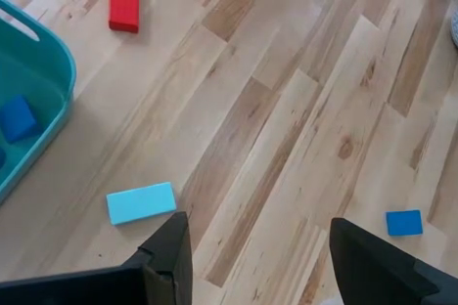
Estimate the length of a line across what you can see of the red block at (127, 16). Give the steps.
Physical span ≈ 2.8 cm
Opposite edges: (110, 16), (138, 16)
Apparent span = 138 − 110 = 28 px
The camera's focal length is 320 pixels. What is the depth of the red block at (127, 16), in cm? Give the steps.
Distance from the camera = focal length × physical span / apparent span = 320 × 2.8 / 28 = 32.0 cm
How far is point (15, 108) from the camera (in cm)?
27.3
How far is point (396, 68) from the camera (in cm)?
47.2
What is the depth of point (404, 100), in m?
0.47
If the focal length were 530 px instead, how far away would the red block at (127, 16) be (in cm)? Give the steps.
Distance from the camera = focal length × physical span / apparent span = 530 × 2.8 / 28 = 53.0 cm
